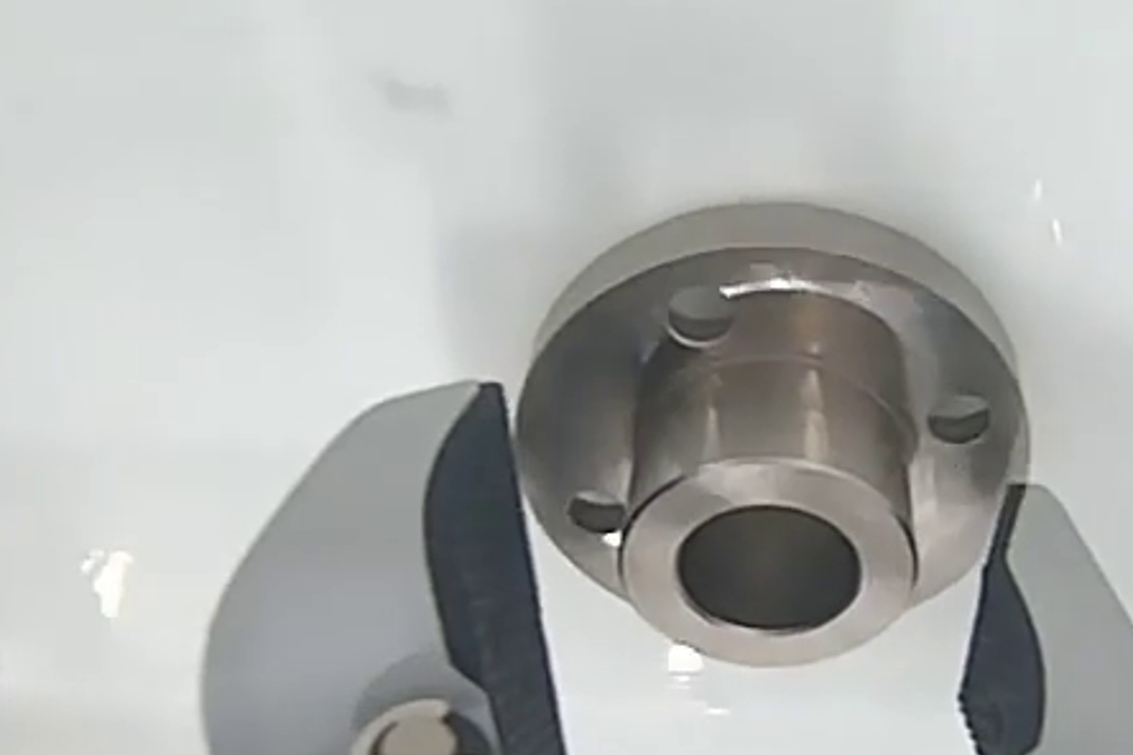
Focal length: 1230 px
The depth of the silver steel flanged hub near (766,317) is 12.1 centimeters.
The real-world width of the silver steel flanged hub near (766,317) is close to 5.2 centimeters.
